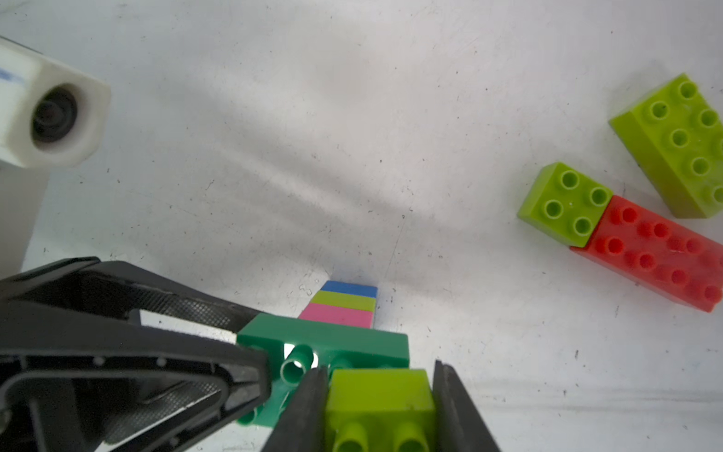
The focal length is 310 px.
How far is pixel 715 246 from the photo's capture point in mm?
145

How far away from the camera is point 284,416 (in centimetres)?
7.8

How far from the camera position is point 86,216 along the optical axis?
0.22 meters

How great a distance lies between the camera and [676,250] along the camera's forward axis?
0.485 ft

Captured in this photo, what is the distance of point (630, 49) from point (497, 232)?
0.417ft

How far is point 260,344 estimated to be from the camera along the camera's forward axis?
0.12 metres

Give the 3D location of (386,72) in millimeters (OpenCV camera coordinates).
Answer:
(16, -90, 188)

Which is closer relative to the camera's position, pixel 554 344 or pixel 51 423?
pixel 51 423

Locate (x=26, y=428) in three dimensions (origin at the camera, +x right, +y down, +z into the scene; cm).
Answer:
(-9.7, 5.5, 9.8)

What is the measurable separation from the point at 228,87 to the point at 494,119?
171 millimetres

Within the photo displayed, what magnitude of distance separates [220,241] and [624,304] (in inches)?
9.65

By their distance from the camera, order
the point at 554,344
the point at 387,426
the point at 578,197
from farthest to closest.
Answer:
the point at 554,344 > the point at 578,197 > the point at 387,426

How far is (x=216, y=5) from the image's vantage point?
204 millimetres

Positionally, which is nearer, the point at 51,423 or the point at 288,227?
the point at 51,423

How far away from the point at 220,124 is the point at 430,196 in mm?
142

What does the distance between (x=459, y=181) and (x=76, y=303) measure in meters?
0.19

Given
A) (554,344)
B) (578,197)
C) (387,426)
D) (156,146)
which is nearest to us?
(387,426)

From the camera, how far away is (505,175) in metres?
0.18

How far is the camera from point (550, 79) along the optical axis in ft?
0.57

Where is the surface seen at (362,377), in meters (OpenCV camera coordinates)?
(0.001, 0.042, 0.096)

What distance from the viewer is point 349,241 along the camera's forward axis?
193 mm

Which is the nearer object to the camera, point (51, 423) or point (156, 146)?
point (51, 423)

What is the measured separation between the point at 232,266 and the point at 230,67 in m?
0.12
